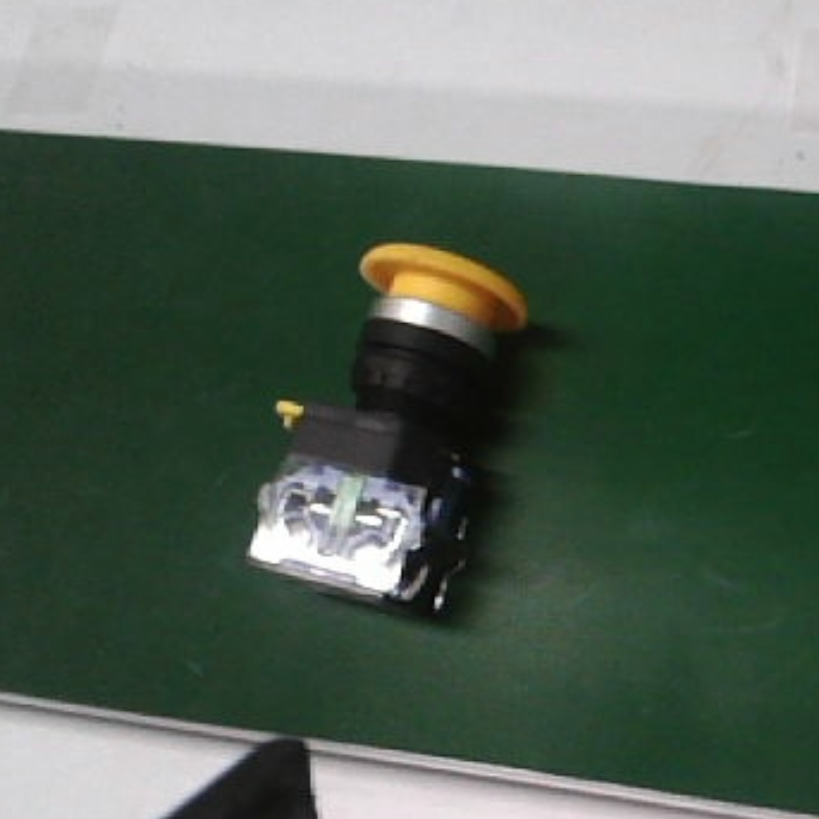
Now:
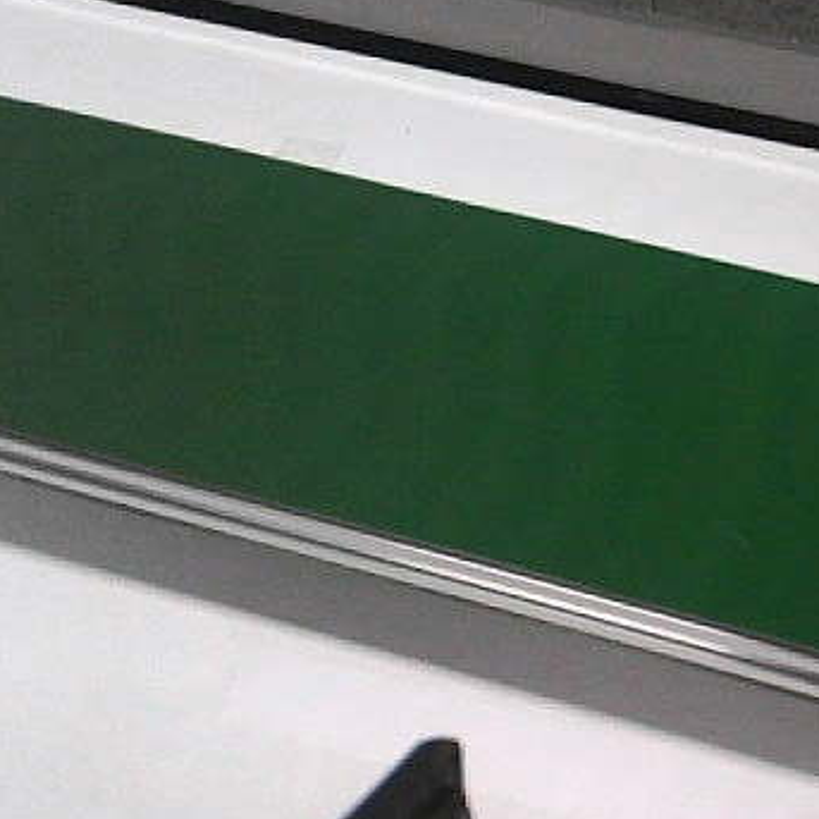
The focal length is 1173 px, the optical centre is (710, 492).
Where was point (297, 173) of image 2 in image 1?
[14, 147]
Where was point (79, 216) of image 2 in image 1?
out of view
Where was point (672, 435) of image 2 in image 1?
[577, 490]
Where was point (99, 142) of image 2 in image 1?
out of view
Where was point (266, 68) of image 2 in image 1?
out of view
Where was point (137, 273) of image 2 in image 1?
out of view
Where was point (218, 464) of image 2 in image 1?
[2, 655]
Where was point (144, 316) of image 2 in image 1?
out of view
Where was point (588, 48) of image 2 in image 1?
out of view
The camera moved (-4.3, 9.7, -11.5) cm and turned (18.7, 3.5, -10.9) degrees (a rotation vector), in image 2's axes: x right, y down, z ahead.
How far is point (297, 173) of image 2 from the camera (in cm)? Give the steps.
Same point in image 1: (14, 147)
Lens distortion: small
Without the rotation = (14, 147) rotated by (-18.7, -3.5, 10.9) degrees = (-1, 404)
Parallax in x = -1 - 297 = -298 px
Pixels from centre = -1 - 710 = -711 px
Depth = (focal length * move right - pixels from centre * move ahead) / parallax = (1173 * (-4.3) - (-711) * (-11.5)) / (-298) = (-5043.9 - 8176.5) / (-298) = -13220.4 / (-298) = 44.4 cm
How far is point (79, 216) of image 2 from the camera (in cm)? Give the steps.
Same point in image 1: out of view, so can't triangulate
Depth by eye ~ 42.5 cm
